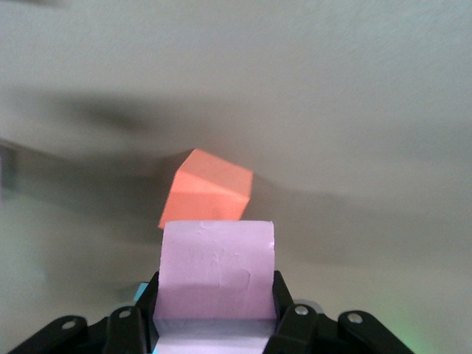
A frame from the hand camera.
Operator: Does the pale pink block at column 217, row 269 measure less than 5 inches from side to side? Reply YES or NO.
Robot: YES.
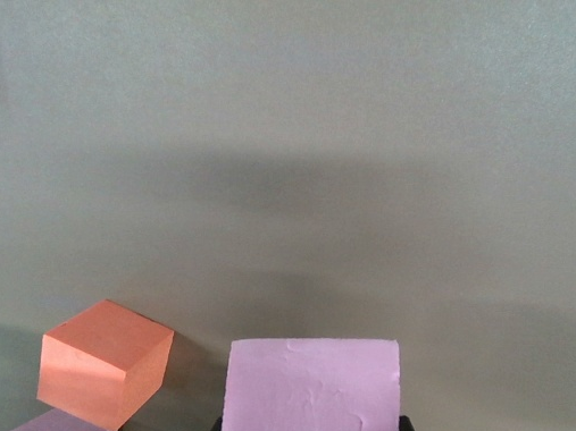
Operator: Does the orange block at column 105, row 357 measure less than 8 inches from side to side? Reply YES or NO.
Robot: YES.
